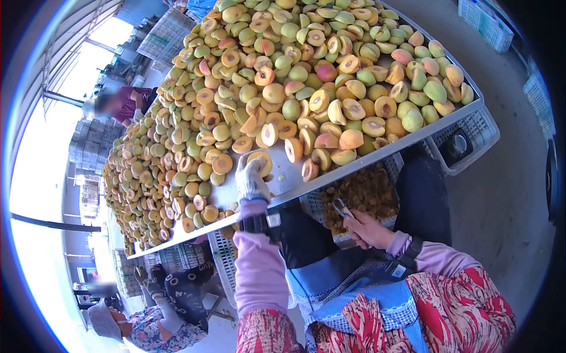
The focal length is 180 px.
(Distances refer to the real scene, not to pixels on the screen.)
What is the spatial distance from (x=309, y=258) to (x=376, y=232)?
0.160 meters

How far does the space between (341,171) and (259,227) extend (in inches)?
8.22

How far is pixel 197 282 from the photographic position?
76.7 centimetres

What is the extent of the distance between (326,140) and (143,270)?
52.18 inches

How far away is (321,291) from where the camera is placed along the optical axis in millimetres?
360

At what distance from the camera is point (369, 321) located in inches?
6.76

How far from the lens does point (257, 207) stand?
362 millimetres

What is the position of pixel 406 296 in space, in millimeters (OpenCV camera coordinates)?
(181, 173, 183)

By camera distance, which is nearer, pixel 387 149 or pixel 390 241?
pixel 390 241

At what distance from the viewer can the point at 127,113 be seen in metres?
1.267

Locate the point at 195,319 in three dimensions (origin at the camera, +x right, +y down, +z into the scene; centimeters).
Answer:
(-50.1, 77.7, 69.3)

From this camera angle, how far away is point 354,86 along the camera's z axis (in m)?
0.379

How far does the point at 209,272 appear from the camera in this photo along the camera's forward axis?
861 mm

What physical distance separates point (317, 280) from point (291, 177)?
270mm

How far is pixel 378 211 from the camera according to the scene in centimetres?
64.7

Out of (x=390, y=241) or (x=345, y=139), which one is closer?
(x=390, y=241)

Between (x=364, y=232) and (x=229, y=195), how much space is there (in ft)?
1.397

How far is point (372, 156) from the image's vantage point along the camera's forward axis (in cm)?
34.6

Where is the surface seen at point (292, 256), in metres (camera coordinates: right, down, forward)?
(0.017, 0.174, 0.391)

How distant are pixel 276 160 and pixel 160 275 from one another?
1289 millimetres
